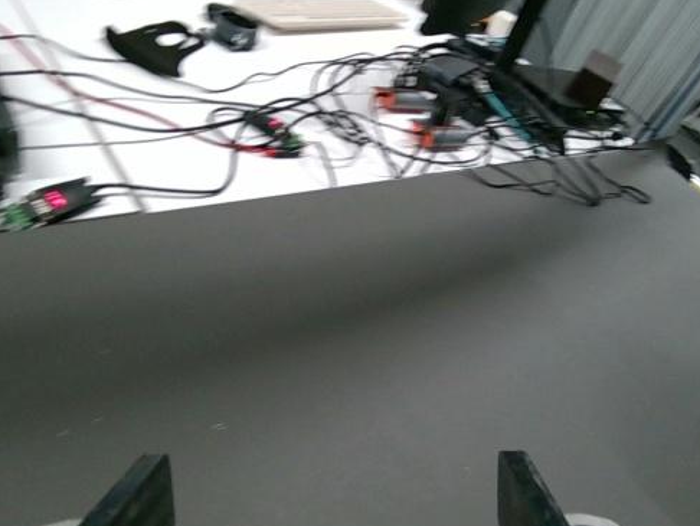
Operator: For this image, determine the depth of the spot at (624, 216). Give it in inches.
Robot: 38.1 inches
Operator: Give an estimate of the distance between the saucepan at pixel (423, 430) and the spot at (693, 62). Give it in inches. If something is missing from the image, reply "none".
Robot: none
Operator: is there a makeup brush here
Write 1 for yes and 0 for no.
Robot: 0
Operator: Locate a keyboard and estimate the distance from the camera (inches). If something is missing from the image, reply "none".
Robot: (316, 15), 44.7 inches
